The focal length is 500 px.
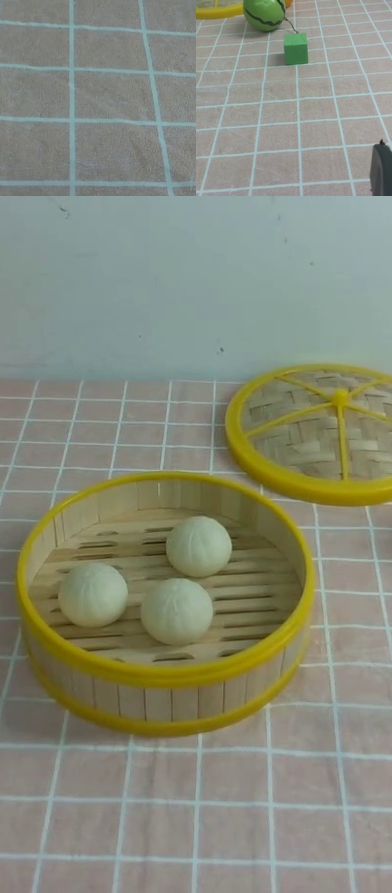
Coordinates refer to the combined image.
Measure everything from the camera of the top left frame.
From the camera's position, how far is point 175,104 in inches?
11.27

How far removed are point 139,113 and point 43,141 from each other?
0.186 ft

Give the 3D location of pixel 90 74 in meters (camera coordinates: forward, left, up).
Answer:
(0.296, 0.004, 0.014)

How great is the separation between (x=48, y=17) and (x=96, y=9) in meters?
0.03

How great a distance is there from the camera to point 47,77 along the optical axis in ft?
0.95

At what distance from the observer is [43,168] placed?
248mm

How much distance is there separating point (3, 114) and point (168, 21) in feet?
0.44

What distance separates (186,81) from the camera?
30.1 cm

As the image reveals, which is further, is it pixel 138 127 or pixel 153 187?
pixel 138 127

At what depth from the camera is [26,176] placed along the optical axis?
244 mm

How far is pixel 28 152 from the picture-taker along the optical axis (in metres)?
0.25

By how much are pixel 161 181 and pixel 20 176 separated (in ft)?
0.23

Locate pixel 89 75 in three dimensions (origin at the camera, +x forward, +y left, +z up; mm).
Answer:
(295, 5, 14)

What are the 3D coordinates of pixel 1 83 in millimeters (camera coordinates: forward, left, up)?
(283, 54, 8)

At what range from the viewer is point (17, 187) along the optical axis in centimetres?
23.9

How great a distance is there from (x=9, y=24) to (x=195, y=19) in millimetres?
127

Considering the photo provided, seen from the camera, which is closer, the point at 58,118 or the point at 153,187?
the point at 153,187

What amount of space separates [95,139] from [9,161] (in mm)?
46

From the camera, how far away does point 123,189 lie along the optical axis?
0.800ft

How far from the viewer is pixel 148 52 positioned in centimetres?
31.4
